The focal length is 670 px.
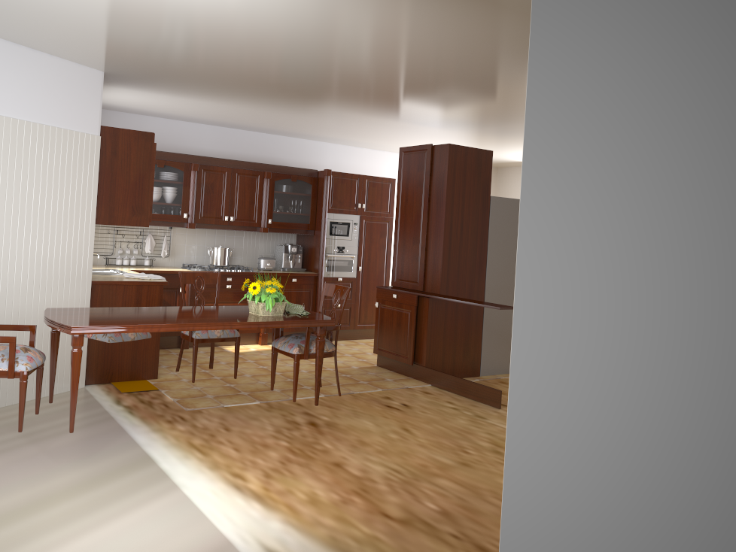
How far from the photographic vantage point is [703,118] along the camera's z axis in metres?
1.93

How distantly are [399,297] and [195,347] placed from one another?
2246 mm

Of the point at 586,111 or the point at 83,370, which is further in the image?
the point at 83,370

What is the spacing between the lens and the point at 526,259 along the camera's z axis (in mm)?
1553

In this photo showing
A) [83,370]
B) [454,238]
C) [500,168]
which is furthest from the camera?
[500,168]

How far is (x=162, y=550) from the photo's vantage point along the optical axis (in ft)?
9.07

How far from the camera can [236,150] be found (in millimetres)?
7720

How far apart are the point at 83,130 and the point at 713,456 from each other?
460 centimetres

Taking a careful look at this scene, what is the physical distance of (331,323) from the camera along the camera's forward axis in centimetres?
425

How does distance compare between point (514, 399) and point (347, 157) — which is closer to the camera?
point (514, 399)

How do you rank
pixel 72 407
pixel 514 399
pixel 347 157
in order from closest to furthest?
pixel 514 399
pixel 72 407
pixel 347 157

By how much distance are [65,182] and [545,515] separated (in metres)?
4.32

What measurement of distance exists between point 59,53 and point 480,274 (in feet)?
13.3

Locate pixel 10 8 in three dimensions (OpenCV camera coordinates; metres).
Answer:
(-1.99, -1.49, 3.60)

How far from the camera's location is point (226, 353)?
6853mm

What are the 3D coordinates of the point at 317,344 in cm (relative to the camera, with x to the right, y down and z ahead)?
(-32, 43, 428)

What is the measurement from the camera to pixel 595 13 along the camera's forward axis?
5.34 ft

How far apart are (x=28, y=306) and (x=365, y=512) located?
2.90 metres

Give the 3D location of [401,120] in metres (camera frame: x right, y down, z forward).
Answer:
(0.33, -1.53, 6.45)

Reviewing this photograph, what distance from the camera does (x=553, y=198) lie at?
1.59m

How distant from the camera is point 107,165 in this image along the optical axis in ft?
17.1

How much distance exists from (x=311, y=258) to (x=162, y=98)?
269cm

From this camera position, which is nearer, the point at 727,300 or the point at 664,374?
the point at 664,374
